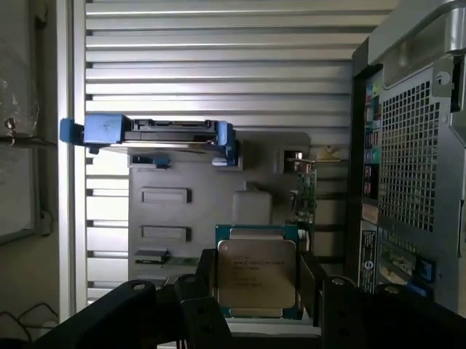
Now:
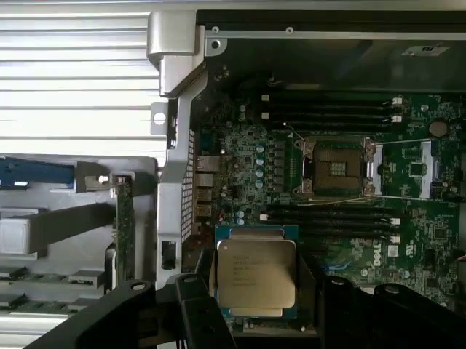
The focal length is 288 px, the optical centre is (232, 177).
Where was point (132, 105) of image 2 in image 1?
[283, 77]
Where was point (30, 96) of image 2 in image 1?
[168, 67]
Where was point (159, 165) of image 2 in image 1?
[313, 141]
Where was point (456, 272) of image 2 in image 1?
out of view
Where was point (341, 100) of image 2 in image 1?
out of view
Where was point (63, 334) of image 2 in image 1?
on the gripper
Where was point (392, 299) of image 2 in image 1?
on the gripper
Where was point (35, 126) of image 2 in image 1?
[173, 99]
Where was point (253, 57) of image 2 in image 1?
out of view
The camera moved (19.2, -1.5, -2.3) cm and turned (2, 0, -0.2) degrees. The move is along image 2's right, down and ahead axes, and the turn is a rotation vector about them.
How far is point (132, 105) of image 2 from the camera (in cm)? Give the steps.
Same point in image 1: (283, 77)
Lens distortion: small
With the camera's turn undone = (283, 77) rotated by (-2, 0, 0.2) degrees = (283, 88)
Parallax in x = 283 - 132 = 151 px
Pixels from centre = 283 - 232 = 51 px
Depth = (focal length × move right - pixels from centre × move ahead) / parallax = (288 × 19.2 - 51 × (-2.3)) / 151 = (5529.6 - (-117.3)) / 151 = 5646.9 / 151 = 37.4 cm
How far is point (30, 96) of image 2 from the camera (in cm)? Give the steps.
Same point in image 1: (168, 67)
Lens distortion: small
With the camera's turn undone = (168, 67) rotated by (-2, 0, 0.2) degrees = (169, 78)
Parallax in x = 169 - 30 = 139 px
Pixels from centre = 169 - 232 = -63 px
Depth = (focal length × move right - pixels from centre × move ahead) / parallax = (288 × 19.2 - (-63) × (-2.3)) / 139 = (5529.6 - 144.9) / 139 = 5384.7 / 139 = 38.7 cm
